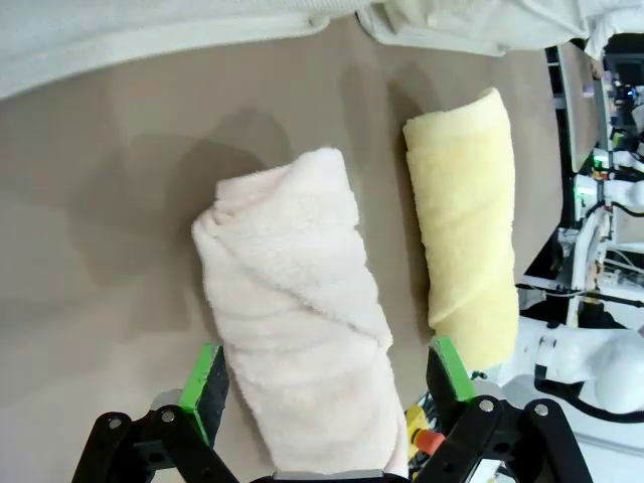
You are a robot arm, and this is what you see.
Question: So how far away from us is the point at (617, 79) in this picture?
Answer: 249.3 centimeters

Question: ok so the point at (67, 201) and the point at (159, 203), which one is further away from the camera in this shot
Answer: the point at (159, 203)

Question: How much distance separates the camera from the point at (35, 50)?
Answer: 8.3 centimeters

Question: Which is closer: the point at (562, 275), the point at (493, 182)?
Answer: the point at (493, 182)

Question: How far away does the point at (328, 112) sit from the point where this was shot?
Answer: 21.2 centimeters

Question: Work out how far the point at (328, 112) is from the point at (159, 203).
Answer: 11.6 centimeters

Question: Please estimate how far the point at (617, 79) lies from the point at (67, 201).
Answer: 420.9 centimeters

